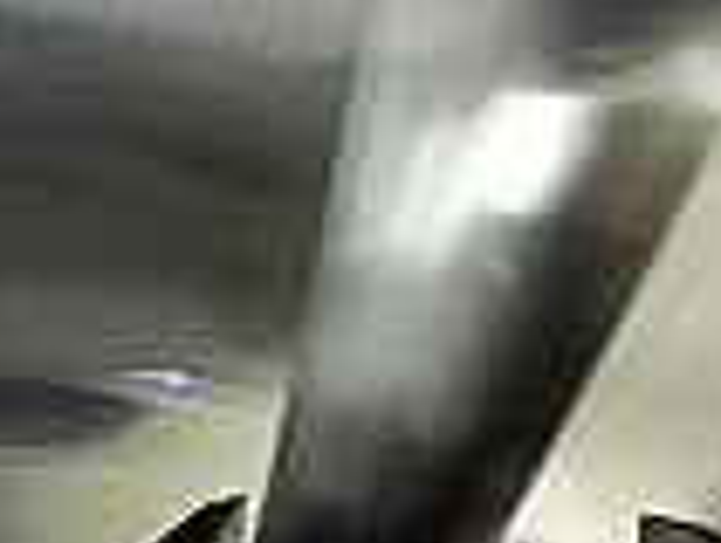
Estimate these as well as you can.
which of the point at 333,374 and the point at 690,436 does the camera see from farther away
1) the point at 333,374
2) the point at 690,436

2)

Report the depth value at the handle @ 463,264.
1) 24.8cm
2) 5.8cm
3) 12.0cm

2)

When you look at this picture and think about how far things are from the camera, which would you say is nearer, the point at 552,518 or the point at 305,498?
1) the point at 305,498
2) the point at 552,518

1)

Okay, how far behind the point at 298,443 does the point at 566,525 sit?
1) 79.7cm
2) 39.8cm

1)

